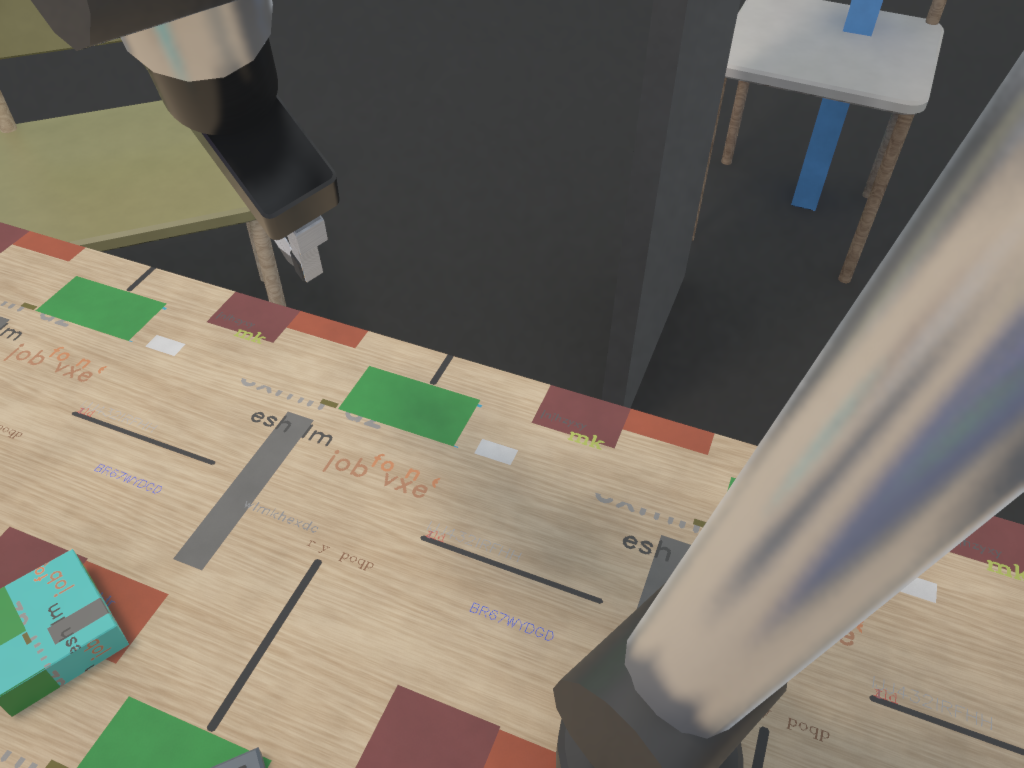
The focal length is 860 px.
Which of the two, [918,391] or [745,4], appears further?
[745,4]

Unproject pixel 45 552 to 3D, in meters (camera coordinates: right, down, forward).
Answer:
(-0.357, 0.129, 0.656)

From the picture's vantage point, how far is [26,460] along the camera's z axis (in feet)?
2.350

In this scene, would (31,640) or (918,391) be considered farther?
(31,640)

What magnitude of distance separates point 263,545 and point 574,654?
0.826 ft

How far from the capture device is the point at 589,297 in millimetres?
1968

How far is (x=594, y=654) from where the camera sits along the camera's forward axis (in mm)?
457

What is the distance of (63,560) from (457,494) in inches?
11.52

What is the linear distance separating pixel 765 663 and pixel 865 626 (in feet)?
1.095

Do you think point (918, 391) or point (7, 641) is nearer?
point (918, 391)

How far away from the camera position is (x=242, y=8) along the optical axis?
34.1 cm

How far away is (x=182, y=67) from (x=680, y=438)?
51.0 cm

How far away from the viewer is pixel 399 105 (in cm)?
255.8

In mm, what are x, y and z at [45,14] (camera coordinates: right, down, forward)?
(-173, -137, 317)

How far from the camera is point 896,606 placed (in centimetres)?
63.2

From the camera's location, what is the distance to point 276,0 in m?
3.058

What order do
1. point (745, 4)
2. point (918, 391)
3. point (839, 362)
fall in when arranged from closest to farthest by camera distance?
point (918, 391) → point (839, 362) → point (745, 4)

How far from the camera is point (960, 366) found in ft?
0.645

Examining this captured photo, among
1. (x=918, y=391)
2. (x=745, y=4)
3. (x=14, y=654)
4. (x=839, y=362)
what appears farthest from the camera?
(x=745, y=4)

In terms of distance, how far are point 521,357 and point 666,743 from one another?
4.718ft

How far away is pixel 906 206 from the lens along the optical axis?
223.0cm

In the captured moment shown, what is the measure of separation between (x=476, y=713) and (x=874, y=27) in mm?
1869

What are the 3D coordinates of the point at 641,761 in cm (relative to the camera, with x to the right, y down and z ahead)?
(6.4, 18.7, 42.4)
